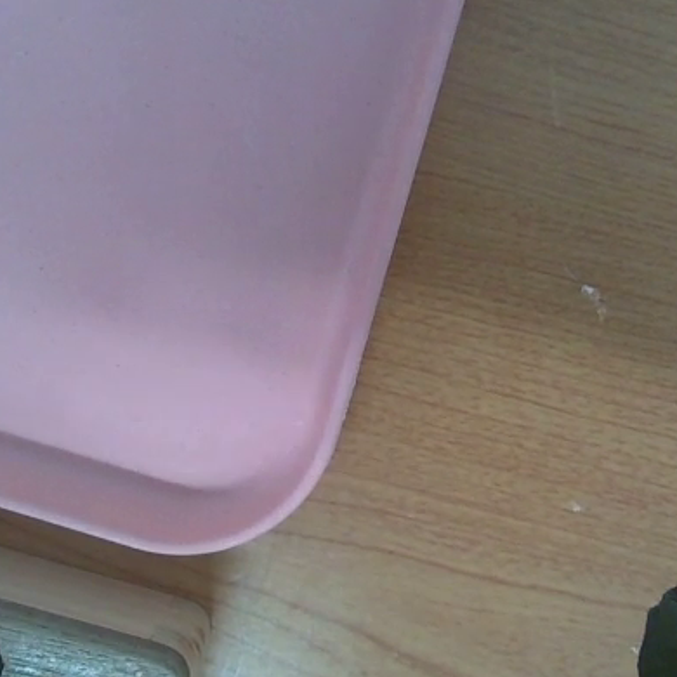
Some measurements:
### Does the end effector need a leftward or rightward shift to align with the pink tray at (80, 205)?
left

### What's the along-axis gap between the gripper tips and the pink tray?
7.8 centimetres

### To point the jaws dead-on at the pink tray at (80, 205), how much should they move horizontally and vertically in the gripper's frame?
left: 5.4 centimetres, up: 4.1 centimetres

